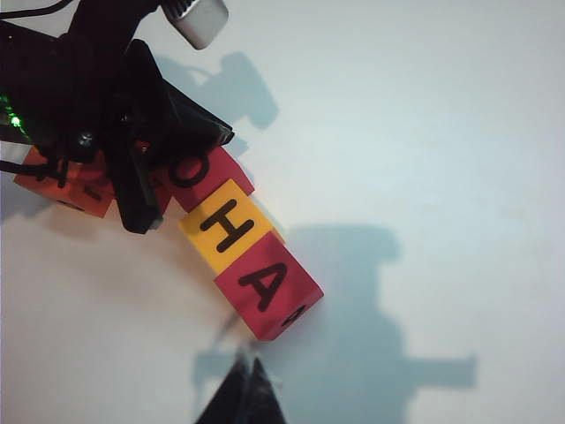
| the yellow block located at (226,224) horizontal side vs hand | Left. |
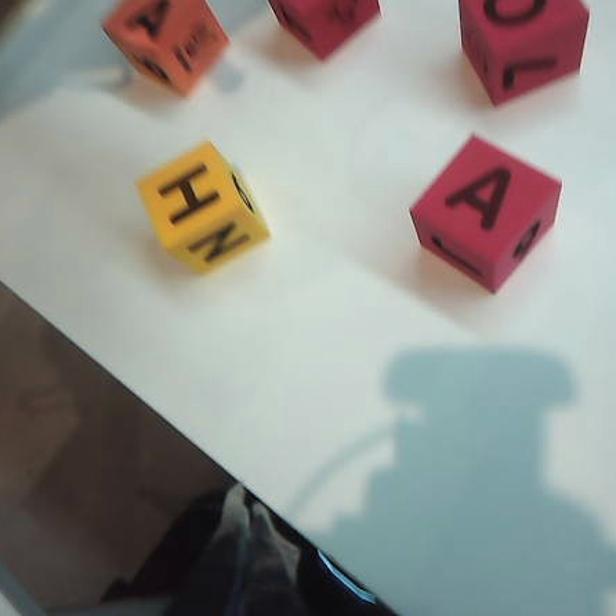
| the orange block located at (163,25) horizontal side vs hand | Left. |
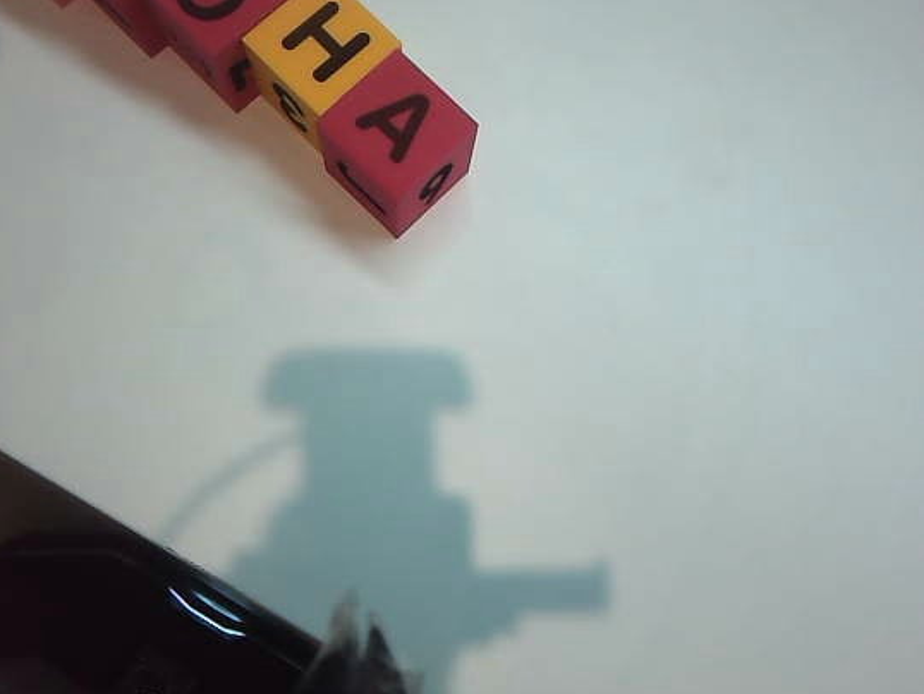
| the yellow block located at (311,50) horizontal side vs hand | Left. |
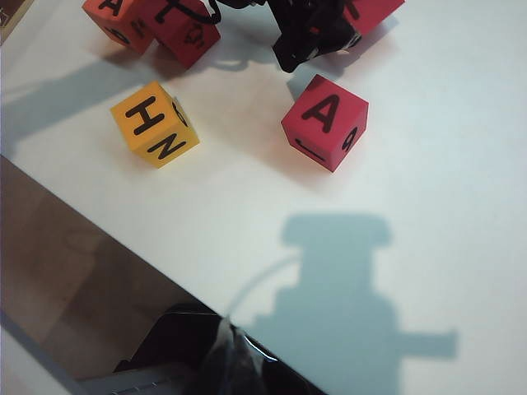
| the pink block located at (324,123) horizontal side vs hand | Right. |
